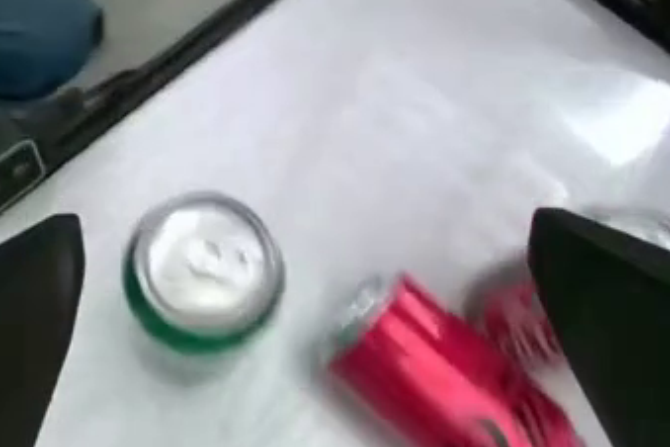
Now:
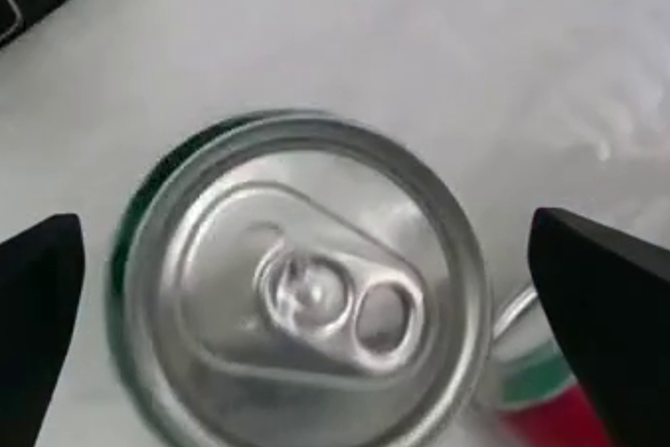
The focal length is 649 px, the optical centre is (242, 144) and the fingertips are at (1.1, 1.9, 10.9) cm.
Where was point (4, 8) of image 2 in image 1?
[36, 168]
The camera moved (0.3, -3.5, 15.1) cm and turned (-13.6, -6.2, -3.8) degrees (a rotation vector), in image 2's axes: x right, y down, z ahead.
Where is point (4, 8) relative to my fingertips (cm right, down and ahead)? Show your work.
In image 1: (36, 168)
Lens distortion: small
With the camera's turn undone = (36, 168) rotated by (13.6, 6.2, 3.8) degrees = (112, 2)
Shift in x = 112 − 4 = 108 px
Pixels from centre = 112 − 242 = -130 px
Depth = (focal length × move right − pixels from centre × move ahead) ÷ shift = (649 × 0.3 − (-130) × 15.1) ÷ 108 = (194.7 − (-1963)) ÷ 108 = 2157.7 ÷ 108 = 20.0 cm
Right of the camera = (x − centre x) × depth ÷ focal length = (4 − 242) × 20.0 ÷ 649 = -7.3 cm
Down from the camera = (y − centre y) × depth ÷ focal length = (8 − 144) × 20.0 ÷ 649 = -4.2 cm
Offset = (right, down, depth) − fingertips = (-7.3, -4.2, 20.0) − (1.1, 1.9, 10.9) = (-8.4, -6.1, 9.1) cm
If I closed now, would that point be between the fingertips? no
